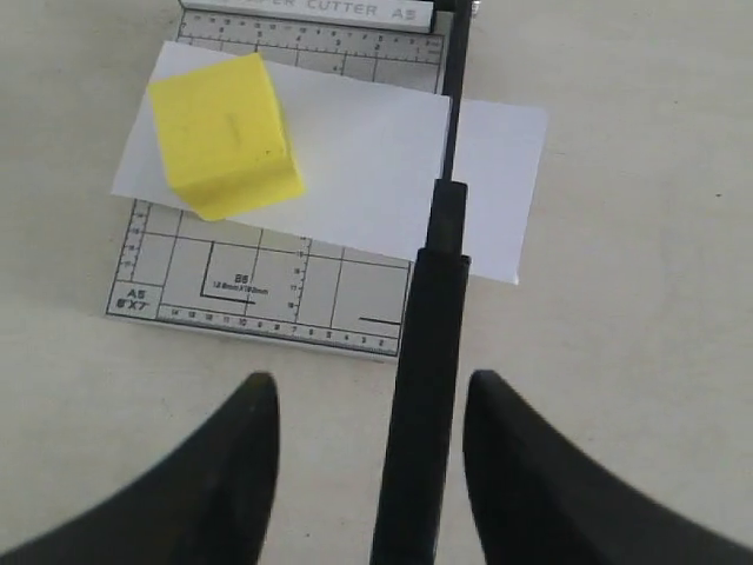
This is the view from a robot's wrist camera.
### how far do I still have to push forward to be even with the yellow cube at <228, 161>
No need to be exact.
Approx. 19 cm.

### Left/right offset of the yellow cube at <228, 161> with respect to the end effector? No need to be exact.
7 cm to the left.

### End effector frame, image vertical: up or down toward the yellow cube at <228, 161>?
Up.

